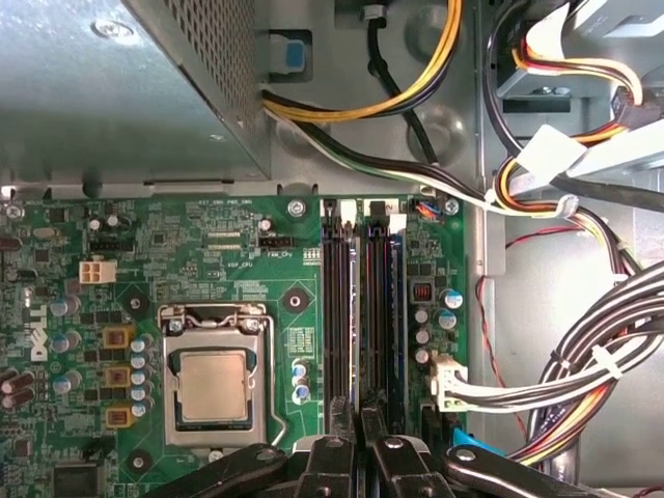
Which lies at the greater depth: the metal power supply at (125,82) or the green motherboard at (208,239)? green motherboard
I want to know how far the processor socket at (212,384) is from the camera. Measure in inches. 7.4
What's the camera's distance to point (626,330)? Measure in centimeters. 14.5
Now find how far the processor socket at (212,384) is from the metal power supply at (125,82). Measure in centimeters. 14.1
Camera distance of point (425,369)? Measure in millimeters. 188
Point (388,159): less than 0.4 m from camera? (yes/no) Yes.
